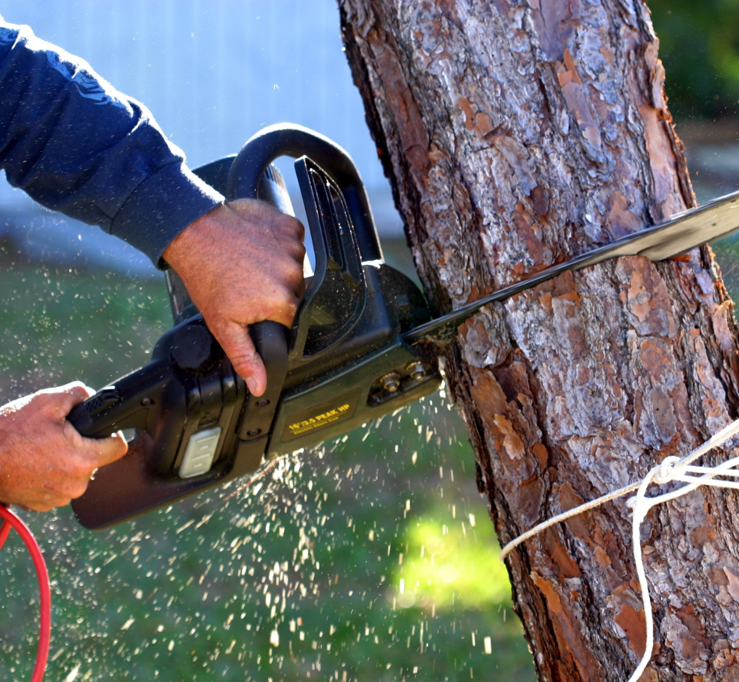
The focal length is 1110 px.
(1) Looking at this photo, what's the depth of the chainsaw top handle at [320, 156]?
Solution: About 100.0 centimeters
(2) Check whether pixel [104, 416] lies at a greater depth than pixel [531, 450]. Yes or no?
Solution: Yes
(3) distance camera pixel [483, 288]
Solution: About 89.1 centimeters
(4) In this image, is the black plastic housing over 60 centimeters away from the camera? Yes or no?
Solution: Yes
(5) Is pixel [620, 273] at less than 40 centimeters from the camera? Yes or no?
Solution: No
